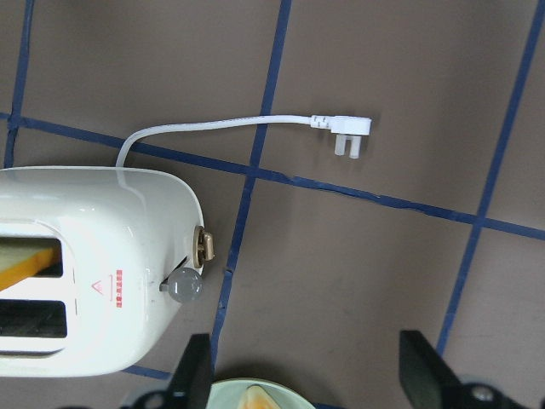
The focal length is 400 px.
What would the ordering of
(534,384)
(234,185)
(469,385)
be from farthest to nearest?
(534,384), (234,185), (469,385)

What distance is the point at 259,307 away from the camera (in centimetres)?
41.9

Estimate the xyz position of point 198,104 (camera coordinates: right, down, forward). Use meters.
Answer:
(-0.074, -0.099, 0.390)

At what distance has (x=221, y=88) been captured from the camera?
38.7 centimetres

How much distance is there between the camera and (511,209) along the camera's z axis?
0.40 m

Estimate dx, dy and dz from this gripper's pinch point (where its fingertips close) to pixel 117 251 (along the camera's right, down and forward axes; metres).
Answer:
(-0.108, -0.028, 0.084)

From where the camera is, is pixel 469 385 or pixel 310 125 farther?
pixel 310 125

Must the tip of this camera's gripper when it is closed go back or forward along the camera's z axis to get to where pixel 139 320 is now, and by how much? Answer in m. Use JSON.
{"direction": "forward", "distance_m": 0.093}

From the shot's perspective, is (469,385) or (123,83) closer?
(469,385)

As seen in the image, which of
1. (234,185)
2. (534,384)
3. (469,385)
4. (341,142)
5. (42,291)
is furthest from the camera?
(534,384)

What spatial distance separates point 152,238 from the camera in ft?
0.87

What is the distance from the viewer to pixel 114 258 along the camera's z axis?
244mm

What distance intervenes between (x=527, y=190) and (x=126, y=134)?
40.6 cm

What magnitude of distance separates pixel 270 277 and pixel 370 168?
152mm

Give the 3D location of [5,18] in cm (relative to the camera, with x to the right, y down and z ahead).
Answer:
(-26.1, -18.1, 38.0)

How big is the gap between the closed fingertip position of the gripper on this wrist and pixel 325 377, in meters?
0.30

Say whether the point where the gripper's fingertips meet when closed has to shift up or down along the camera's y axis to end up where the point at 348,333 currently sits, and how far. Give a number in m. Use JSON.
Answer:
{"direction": "down", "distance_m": 0.080}

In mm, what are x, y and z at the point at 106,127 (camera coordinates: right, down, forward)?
(-167, -77, 394)

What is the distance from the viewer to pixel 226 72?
15.16 inches

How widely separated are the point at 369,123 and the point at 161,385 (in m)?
0.35

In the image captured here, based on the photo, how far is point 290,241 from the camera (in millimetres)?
408

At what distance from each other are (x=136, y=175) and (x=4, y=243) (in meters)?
0.12

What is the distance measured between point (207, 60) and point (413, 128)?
212mm

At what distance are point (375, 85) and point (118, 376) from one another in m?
0.41

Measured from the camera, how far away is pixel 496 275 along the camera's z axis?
0.41 metres

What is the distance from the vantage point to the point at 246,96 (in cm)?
38.8

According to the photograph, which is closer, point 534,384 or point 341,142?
point 341,142
